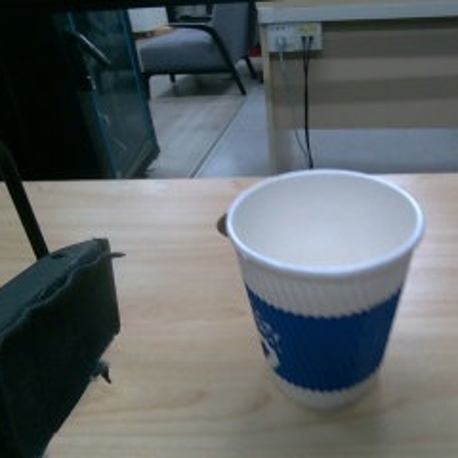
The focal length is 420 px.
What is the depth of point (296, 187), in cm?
19.9
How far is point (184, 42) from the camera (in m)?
2.983
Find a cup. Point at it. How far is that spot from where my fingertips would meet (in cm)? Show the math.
Where the fingertips would meet: pixel (317, 252), depth ≈ 11.2 cm
Cup: pixel (327, 224), depth ≈ 20.9 cm
Forward = object depth - fingertip depth = 20.9 - 11.2 = 9.7 cm
Right of the fingertips ≈ 1.2 cm
Down from the fingertips ≈ -0.9 cm
Total distance = √(forward² + right² + down²) = √(9.7² + 1.2² + (-0.9)²) = 9.8 cm
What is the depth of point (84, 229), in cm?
34.6
